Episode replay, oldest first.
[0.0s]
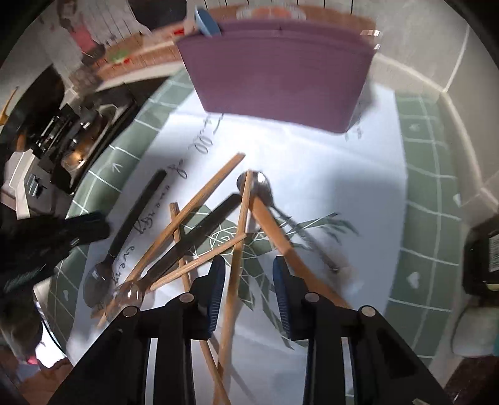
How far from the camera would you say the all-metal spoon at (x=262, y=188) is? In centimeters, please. 17.0 centimeters
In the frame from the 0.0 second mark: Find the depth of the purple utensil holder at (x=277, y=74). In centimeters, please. 14.0 centimeters
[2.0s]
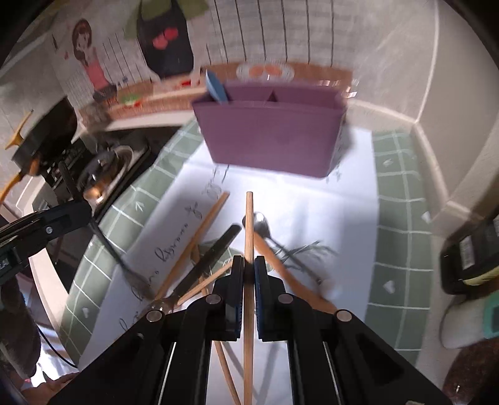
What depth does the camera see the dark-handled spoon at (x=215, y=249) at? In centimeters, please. 21.5 centimeters
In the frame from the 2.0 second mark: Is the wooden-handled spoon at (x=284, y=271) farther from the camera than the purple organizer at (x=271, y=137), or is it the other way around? the purple organizer
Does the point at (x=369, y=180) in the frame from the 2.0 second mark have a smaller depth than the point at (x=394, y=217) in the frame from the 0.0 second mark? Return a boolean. false
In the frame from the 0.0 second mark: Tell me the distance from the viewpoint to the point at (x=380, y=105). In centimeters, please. 19.4 centimeters
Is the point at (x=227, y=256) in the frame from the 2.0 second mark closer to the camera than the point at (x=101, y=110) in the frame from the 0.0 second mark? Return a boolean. true
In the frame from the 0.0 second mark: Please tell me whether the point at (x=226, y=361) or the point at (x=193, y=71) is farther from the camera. the point at (x=193, y=71)
